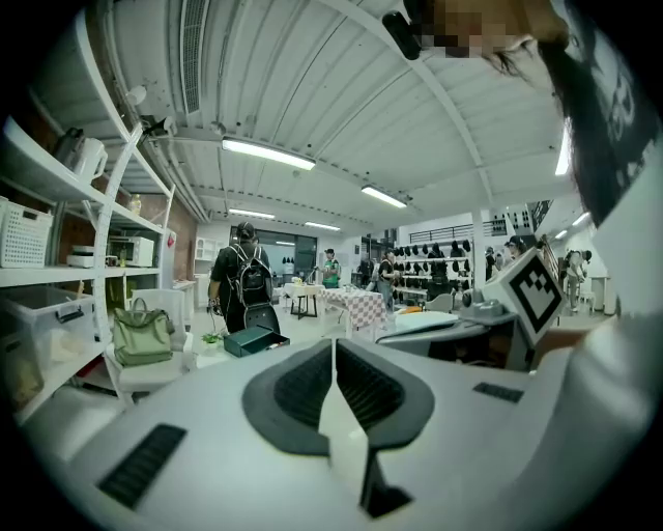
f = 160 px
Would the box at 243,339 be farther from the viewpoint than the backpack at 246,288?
no
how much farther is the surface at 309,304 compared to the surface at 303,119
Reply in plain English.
The depth of the surface at 309,304 exceeds that of the surface at 303,119 by 7.5 ft.
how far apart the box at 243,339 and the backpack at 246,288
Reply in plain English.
The Euclidean distance from the box at 243,339 to the backpack at 246,288 measures 2.4 ft.
